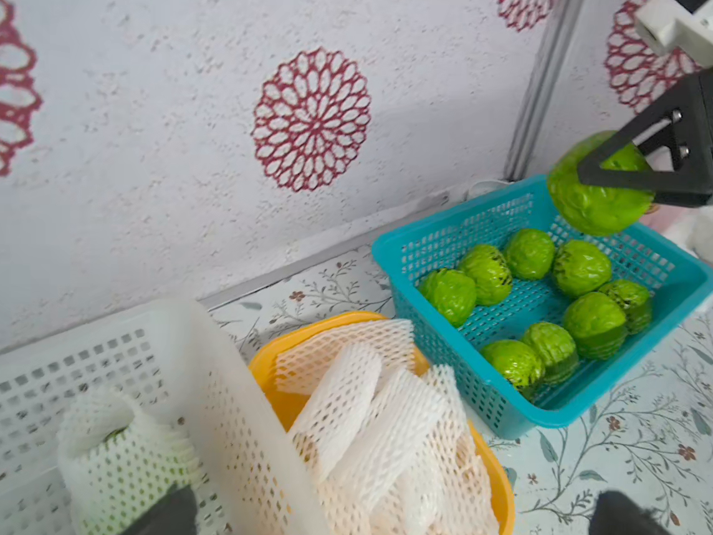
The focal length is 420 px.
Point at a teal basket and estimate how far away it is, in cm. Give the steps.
Location: (423, 246)
Endpoints: (469, 201), (624, 375)
Apparent size = sqrt((624 - 469)**2 + (375 - 201)**2) = 233 px
True size ~ 26.7 cm
Distance from the camera = focal length * true size / apparent size = 420 * 26.7 / 233 = 48.1 cm
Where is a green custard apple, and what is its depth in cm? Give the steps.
Location: (448, 288)
Endpoints: (432, 272), (472, 312)
Apparent size = sqrt((472 - 432)**2 + (312 - 272)**2) = 57 px
True size ~ 6.5 cm
Distance from the camera = focal length * true size / apparent size = 420 * 6.5 / 57 = 47.9 cm
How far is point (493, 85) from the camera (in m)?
0.679
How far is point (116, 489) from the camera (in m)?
0.264
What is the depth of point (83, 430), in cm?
27.3
